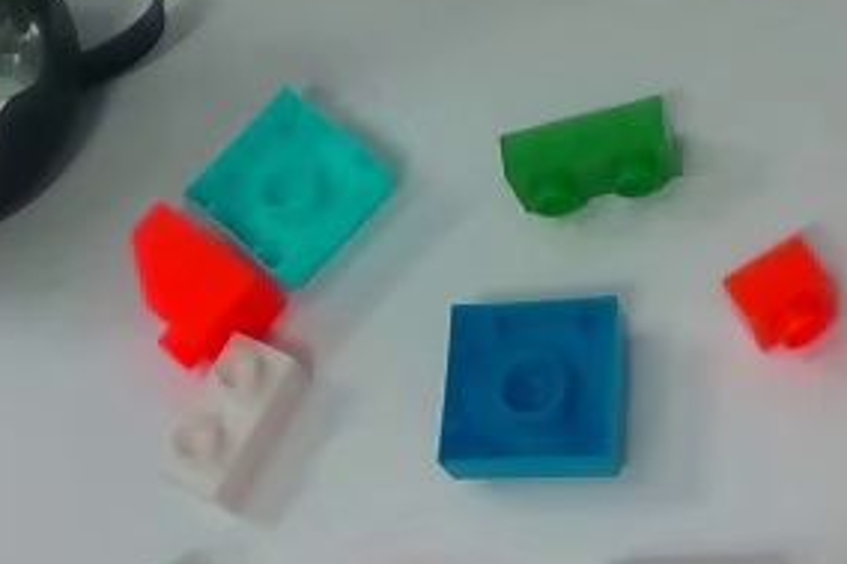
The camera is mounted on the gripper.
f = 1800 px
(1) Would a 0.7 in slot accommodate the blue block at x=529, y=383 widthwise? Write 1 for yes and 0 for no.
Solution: 0
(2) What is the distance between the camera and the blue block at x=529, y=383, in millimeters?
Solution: I'd say 329 mm.
